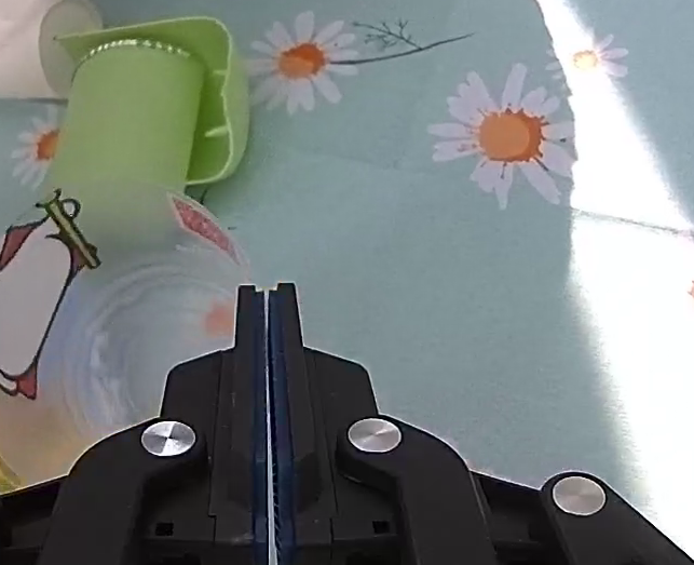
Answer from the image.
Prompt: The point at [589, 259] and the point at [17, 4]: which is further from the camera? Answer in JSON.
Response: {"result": "point at [17, 4]"}

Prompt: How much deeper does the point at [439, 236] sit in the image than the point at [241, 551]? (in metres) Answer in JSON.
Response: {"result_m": 0.172}

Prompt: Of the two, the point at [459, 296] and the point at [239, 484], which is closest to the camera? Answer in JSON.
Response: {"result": "point at [239, 484]"}

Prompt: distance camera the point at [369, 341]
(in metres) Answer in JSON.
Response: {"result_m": 0.233}

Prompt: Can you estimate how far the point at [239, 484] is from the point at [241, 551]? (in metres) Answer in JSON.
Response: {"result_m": 0.009}

